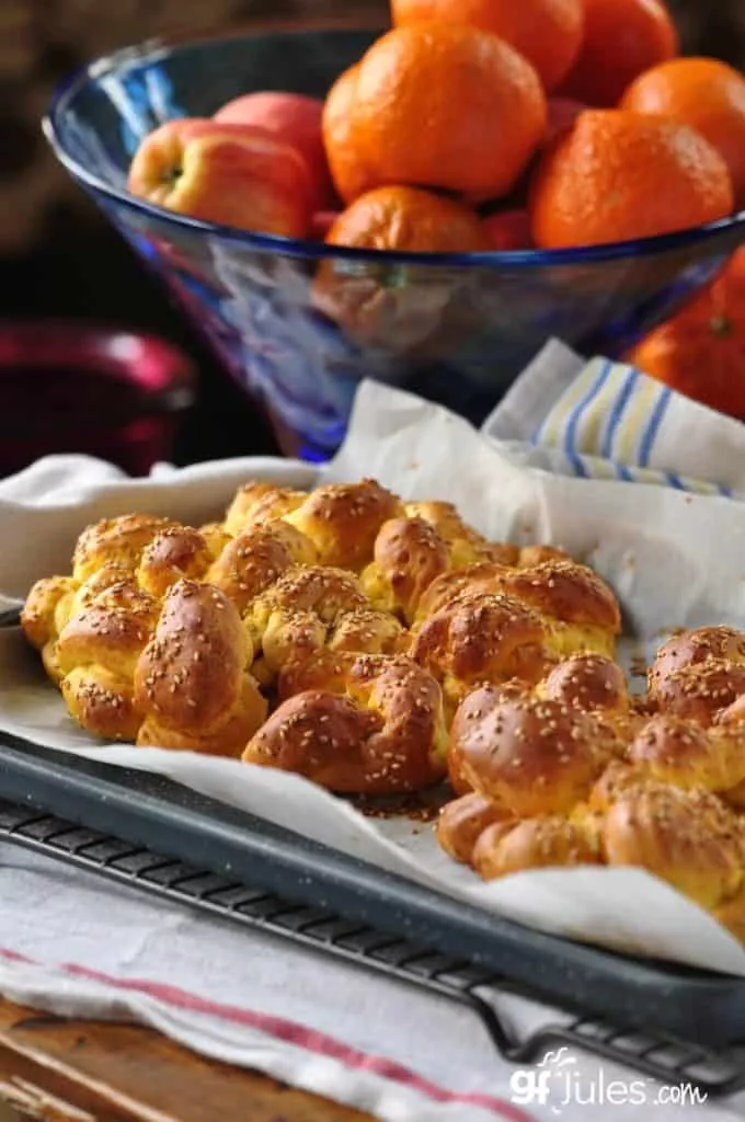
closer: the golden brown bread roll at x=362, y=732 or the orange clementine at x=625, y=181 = golden brown bread roll
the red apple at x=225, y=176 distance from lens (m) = 1.02
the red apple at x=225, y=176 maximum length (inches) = 3
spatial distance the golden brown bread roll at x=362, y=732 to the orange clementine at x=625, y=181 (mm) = 268
